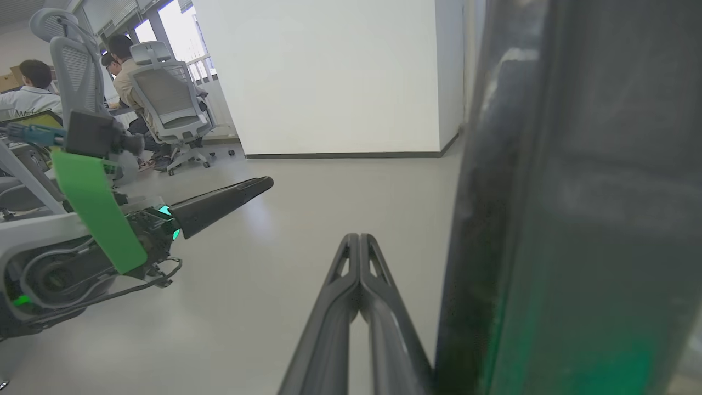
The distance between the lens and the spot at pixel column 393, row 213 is 1022mm.
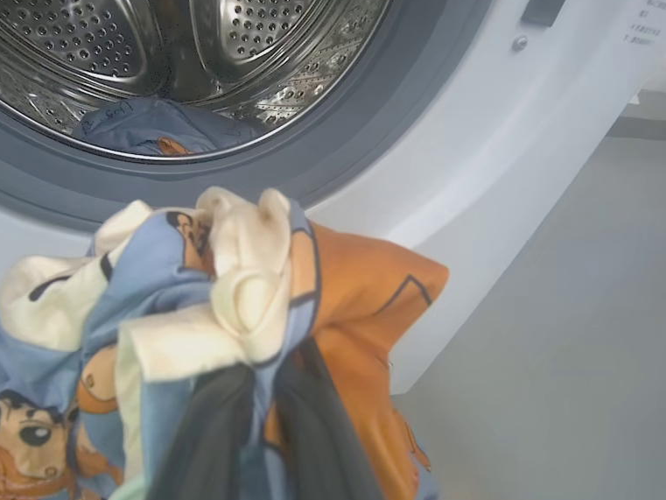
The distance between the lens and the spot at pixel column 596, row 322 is 747mm.
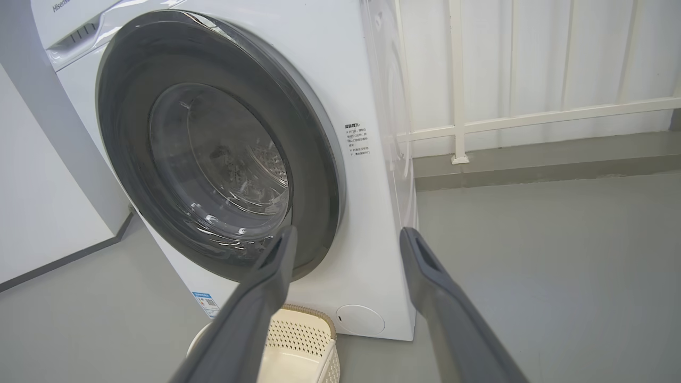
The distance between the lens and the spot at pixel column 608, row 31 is 794mm.
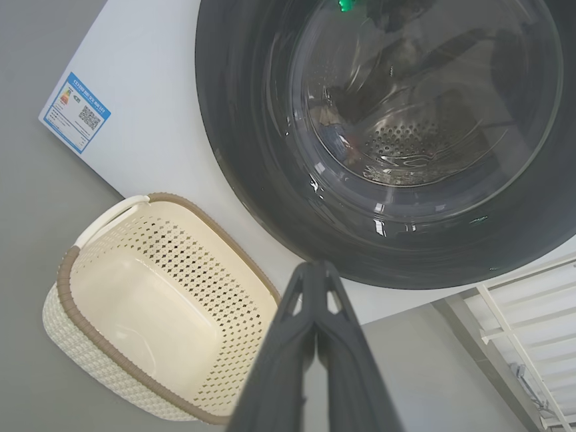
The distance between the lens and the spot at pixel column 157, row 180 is 496mm.
